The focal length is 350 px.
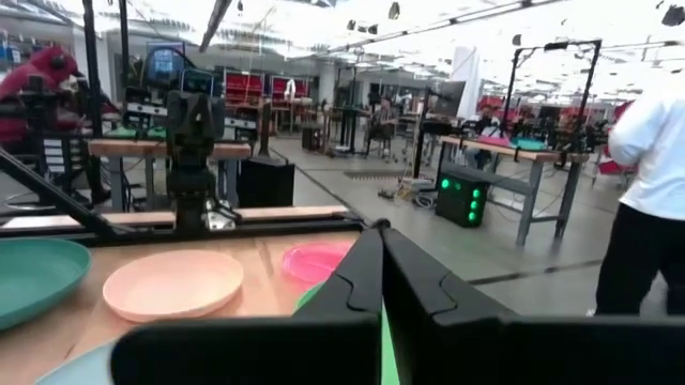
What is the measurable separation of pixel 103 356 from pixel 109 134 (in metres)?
1.780

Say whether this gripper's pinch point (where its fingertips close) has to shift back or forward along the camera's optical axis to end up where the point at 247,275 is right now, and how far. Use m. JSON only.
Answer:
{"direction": "forward", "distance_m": 0.464}

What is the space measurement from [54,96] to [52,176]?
0.386m

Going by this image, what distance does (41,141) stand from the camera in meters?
1.627

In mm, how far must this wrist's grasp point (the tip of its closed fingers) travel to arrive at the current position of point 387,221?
705

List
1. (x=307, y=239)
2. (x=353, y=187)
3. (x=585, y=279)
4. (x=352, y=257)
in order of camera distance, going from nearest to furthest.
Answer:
(x=352, y=257), (x=307, y=239), (x=585, y=279), (x=353, y=187)

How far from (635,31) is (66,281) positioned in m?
6.012

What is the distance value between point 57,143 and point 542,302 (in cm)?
288.9

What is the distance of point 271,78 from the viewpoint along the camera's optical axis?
5115 millimetres

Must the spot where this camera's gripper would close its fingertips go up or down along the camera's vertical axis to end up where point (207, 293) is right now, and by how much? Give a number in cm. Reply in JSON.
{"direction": "down", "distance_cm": 12.7}

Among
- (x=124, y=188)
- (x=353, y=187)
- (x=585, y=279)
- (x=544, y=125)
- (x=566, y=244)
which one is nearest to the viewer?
(x=124, y=188)

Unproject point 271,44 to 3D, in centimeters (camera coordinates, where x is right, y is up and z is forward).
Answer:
(-101.4, 215.4, 497.6)

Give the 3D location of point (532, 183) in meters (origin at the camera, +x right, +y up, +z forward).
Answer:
(1.778, 0.103, 3.232)

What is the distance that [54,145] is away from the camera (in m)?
1.658

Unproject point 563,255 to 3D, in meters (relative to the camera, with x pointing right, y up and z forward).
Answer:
(1.953, -0.535, 3.045)

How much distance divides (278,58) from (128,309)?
16.901 ft

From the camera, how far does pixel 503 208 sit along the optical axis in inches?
155.06

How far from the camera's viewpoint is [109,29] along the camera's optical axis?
367.0 cm

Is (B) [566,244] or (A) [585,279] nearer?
(A) [585,279]

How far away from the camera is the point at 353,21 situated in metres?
5.071

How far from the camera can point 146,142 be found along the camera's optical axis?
1610 mm

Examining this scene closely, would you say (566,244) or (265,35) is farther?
(265,35)

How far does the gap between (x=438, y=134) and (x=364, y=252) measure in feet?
13.805

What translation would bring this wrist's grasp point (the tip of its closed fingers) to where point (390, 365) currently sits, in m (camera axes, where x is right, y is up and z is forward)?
(0.044, -0.177, 0.287)

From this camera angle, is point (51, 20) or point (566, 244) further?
point (51, 20)

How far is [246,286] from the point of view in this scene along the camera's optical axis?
0.540m

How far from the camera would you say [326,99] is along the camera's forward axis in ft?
17.733
